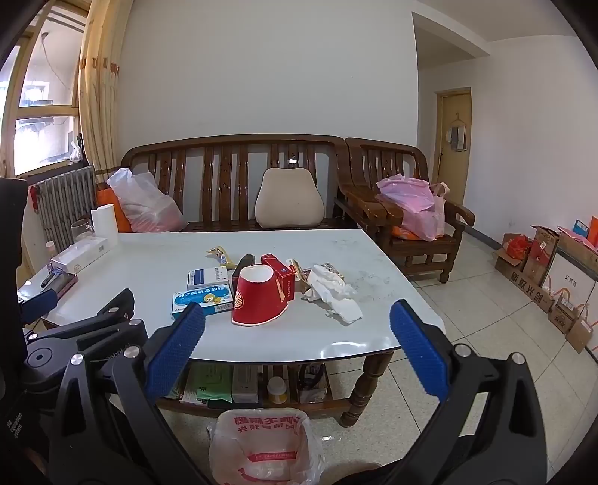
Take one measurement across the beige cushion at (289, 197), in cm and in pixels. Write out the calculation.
Actual span ≈ 38.9 cm
Edges: (257, 197), (320, 197)
Span in the image = 320 - 257 = 63 px
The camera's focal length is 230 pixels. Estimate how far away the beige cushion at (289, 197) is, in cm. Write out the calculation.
Distance = focal length × actual span / span in the image = 230 × 38.9 / 63 = 142.0 cm
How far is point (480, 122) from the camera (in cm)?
186.5
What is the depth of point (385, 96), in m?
1.462
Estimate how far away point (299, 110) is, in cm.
144.9
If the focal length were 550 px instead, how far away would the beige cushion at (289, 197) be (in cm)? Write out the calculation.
Distance = focal length × actual span / span in the image = 550 × 38.9 / 63 = 339.6 cm
